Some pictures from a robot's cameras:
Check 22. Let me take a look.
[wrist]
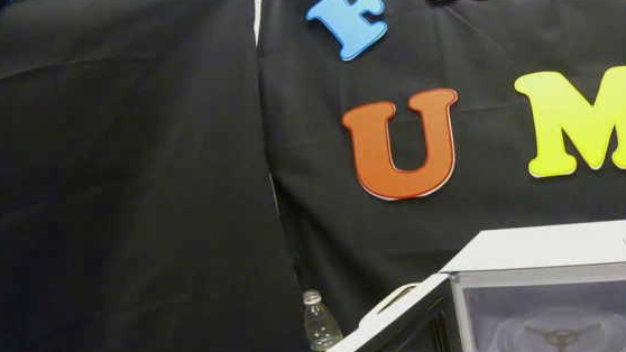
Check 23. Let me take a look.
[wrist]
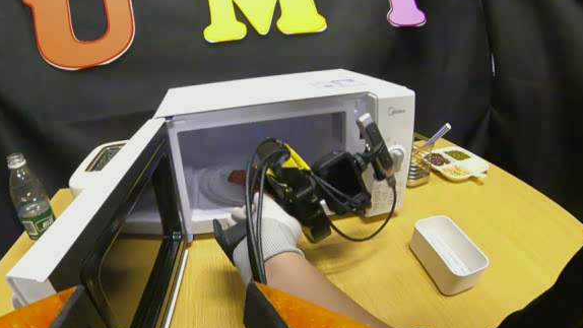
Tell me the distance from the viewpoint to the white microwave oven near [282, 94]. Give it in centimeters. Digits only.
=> 48.3
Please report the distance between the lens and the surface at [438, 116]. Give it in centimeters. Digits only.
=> 101.8
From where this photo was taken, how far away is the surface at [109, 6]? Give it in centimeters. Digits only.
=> 61.5
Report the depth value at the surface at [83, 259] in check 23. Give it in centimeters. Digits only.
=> 15.8
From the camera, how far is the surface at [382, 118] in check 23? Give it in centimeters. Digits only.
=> 47.0
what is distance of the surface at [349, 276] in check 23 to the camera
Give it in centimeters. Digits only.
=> 43.2
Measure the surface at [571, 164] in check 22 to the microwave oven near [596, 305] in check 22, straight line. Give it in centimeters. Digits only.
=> 37.1
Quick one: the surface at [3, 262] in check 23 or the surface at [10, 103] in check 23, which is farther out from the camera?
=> surface at [10, 103] in check 23
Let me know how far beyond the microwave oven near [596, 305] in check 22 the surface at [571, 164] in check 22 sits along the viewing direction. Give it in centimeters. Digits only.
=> 20.5
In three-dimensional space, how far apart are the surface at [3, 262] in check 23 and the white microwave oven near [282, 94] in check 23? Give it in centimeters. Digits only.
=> 58.4
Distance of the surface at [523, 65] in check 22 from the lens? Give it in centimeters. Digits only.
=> 71.6
